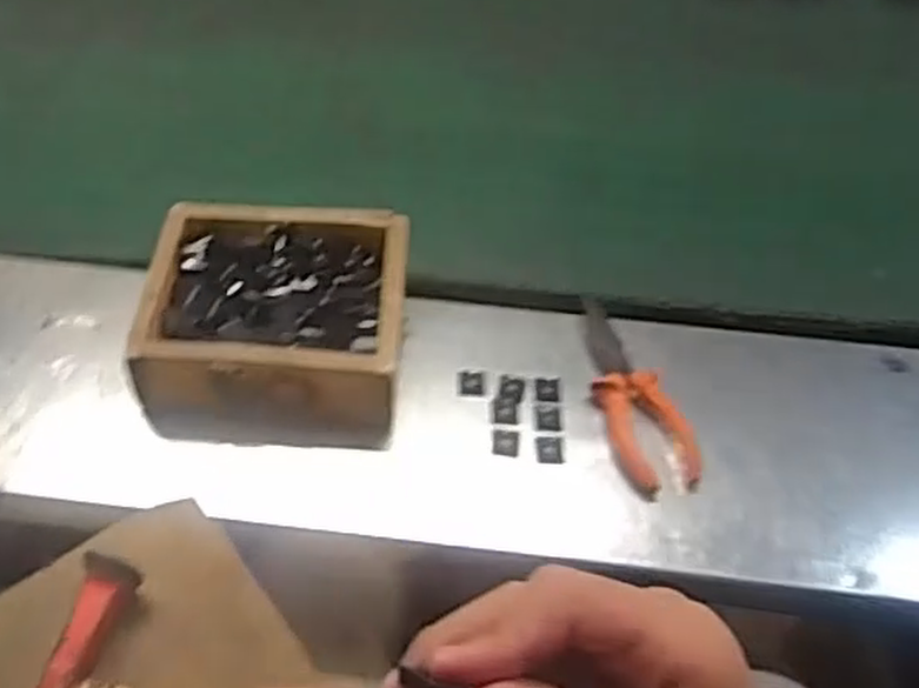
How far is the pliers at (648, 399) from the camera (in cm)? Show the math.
Opposite edges: (582, 299), (656, 497)
Actual size parallel to the image plane ≈ 15.0 cm
Size in the image = √((656 − 582)² + (497 − 299)²) = 211 px
Focal length ≈ 910 px
Depth = focal length × actual size / size in the image = 910 × 15.0 / 211 = 64.7 cm
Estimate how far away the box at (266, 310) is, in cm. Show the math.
Opposite edges: (131, 324), (405, 324)
Actual size parallel to the image plane ≈ 20.0 cm
Size in the image = 405 − 131 = 274 px
Depth = focal length × actual size / size in the image = 910 × 20.0 / 274 = 66.4 cm
